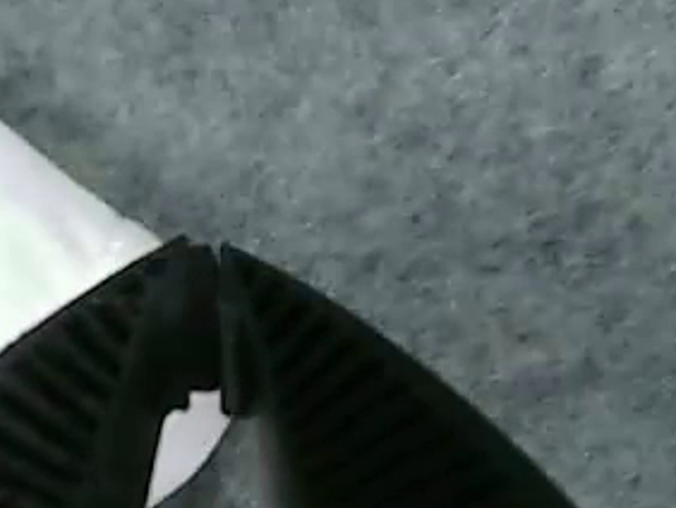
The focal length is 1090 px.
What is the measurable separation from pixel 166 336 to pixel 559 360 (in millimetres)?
71

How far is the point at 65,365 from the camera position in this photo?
0.11 meters

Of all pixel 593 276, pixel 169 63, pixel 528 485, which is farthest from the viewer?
pixel 593 276

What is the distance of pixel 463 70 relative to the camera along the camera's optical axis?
5.84 inches

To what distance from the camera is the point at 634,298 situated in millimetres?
166

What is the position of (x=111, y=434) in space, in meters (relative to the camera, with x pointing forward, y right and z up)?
(0.101, -0.021, -0.016)

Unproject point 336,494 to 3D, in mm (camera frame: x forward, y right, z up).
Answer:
(96, 0, -20)

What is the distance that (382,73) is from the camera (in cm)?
14.7

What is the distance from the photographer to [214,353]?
0.13m

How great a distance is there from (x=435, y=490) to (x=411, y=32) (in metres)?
0.07

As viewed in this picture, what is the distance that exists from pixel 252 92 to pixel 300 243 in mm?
23

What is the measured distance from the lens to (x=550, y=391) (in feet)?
0.56

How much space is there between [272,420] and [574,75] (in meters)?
0.07

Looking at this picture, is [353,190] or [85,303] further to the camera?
[353,190]

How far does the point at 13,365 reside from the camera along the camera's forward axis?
108mm

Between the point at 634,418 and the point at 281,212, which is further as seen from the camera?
the point at 634,418

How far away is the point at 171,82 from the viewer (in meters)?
0.14

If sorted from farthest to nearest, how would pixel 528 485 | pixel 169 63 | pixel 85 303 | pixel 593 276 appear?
pixel 593 276, pixel 169 63, pixel 85 303, pixel 528 485

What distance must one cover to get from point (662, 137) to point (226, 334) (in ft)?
0.23

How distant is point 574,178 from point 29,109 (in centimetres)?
7.6

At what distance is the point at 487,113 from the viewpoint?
0.496 feet

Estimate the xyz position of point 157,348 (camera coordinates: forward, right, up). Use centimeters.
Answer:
(11.6, -1.9, -1.0)

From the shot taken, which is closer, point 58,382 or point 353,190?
point 58,382
